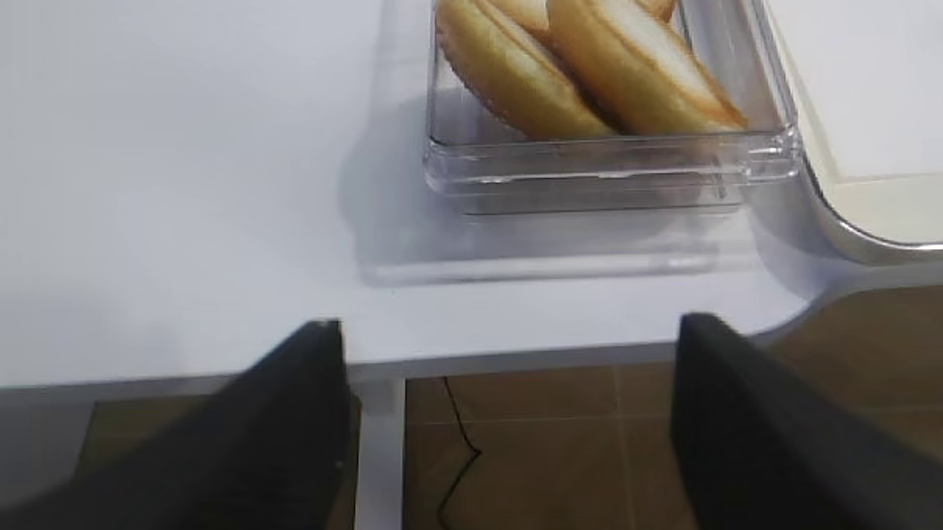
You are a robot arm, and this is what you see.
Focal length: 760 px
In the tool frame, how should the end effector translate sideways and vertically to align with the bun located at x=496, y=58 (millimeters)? Left: 1 mm / up: 28 mm
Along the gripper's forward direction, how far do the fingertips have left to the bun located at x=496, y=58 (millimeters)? Roughly 161 mm
